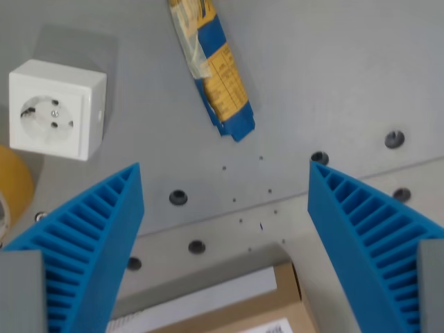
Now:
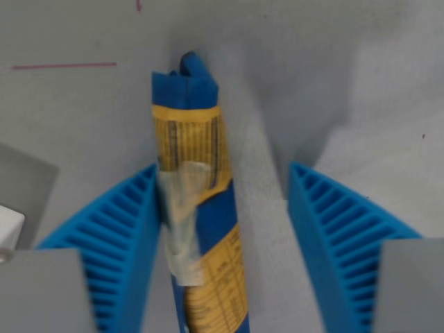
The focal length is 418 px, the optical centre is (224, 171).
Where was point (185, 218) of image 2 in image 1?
[192, 35]
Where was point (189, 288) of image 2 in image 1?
[204, 80]
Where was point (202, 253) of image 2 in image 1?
[206, 56]
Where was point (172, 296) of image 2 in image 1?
[201, 110]
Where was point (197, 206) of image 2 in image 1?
[197, 29]
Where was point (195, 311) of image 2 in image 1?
[212, 95]
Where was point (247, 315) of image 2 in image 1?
[248, 101]
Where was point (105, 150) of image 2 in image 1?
[140, 17]
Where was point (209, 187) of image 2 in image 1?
[202, 16]
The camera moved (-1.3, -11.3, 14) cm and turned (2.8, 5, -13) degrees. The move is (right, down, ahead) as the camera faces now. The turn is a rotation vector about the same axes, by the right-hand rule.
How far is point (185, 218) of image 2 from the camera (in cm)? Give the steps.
In image 1: (192, 35)
Lens distortion: small
With the camera's turn undone = (192, 35) rotated by (-2.8, -5, 13) degrees = (185, 48)
Shift in y = 48 - 218 = -170 px
Pixels from centre = 48 - 171 = -123 px
Depth = (focal length * move down - pixels from centre * move ahead) / shift = (418 * (-11.3) - (-123) * 14) / (-170) = (-4723.4 - (-1722)) / (-170) = -3001.4 / (-170) = 17.7 cm
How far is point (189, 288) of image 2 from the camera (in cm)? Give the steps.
In image 1: (204, 80)
Lens distortion: small
With the camera's turn undone = (204, 80) rotated by (-2.8, -5, 13) degrees = (187, 94)
Shift in y = 94 - 288 = -194 px
Pixels from centre = 94 - 171 = -77 px
Depth = (focal length * move down - pixels from centre * move ahead) / shift = (418 * (-11.3) - (-77) * 14) / (-194) = (-4723.4 - (-1078)) / (-194) = -3645.4 / (-194) = 18.8 cm
